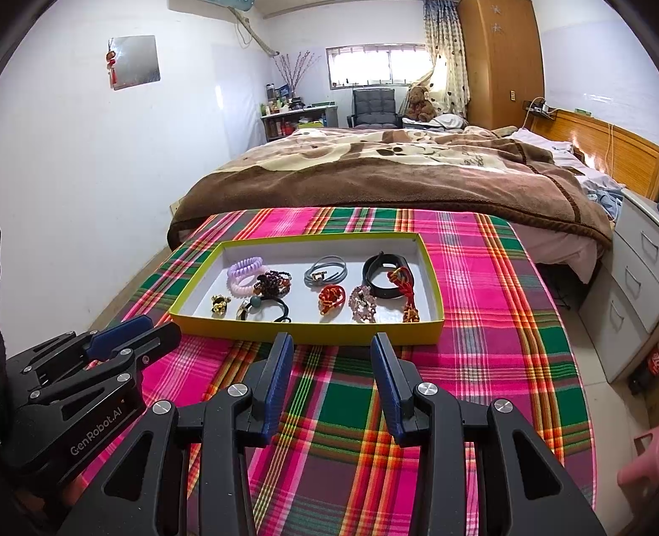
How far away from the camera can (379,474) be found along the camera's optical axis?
134 mm

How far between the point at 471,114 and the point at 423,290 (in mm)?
2759

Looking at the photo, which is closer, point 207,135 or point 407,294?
point 407,294

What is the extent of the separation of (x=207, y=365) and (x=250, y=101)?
2.722 m

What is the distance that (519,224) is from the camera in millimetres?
612

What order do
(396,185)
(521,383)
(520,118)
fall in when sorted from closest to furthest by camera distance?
(521,383) < (396,185) < (520,118)

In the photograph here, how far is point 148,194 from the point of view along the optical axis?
50.27 inches

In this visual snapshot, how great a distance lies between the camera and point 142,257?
4.246ft

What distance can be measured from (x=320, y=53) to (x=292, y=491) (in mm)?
3327

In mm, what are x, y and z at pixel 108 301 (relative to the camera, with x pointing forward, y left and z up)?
(1037, 1228, -172)

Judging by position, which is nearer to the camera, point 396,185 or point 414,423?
point 414,423

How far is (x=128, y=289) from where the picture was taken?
118.5 centimetres

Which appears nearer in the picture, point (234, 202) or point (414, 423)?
point (414, 423)

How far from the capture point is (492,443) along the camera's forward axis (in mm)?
51

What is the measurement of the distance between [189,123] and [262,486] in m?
2.073

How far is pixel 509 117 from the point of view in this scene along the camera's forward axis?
1.486m

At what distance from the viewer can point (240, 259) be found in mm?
364

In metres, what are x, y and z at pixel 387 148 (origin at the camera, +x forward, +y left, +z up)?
(1.028, -0.252, 0.522)

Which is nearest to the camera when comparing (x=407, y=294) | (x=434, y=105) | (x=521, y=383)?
(x=521, y=383)

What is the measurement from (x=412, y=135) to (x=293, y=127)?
5.625 ft

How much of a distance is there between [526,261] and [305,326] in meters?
0.316

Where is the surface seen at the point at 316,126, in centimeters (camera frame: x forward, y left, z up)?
(233.5, 12.7, 142.8)

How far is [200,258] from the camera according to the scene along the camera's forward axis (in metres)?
0.396
